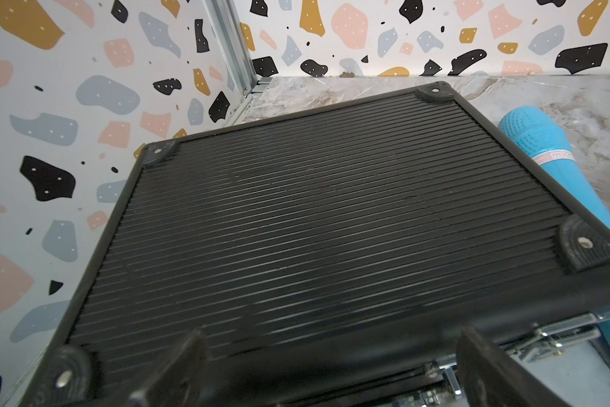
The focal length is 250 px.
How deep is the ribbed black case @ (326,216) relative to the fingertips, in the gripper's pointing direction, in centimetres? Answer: around 6.8 cm
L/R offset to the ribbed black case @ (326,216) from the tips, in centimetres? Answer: 0.3 cm left
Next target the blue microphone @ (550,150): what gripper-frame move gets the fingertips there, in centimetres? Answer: 17.4 cm right, 2.9 cm up and 13.1 cm forward
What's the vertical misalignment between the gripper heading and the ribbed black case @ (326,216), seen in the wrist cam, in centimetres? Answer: 0.9 cm up
